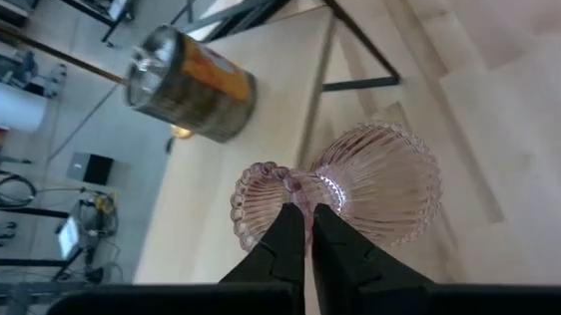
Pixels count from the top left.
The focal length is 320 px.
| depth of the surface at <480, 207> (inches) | 11.9 |
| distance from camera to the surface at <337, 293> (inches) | 2.8 |
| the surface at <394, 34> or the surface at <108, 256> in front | surface at <394, 34> |
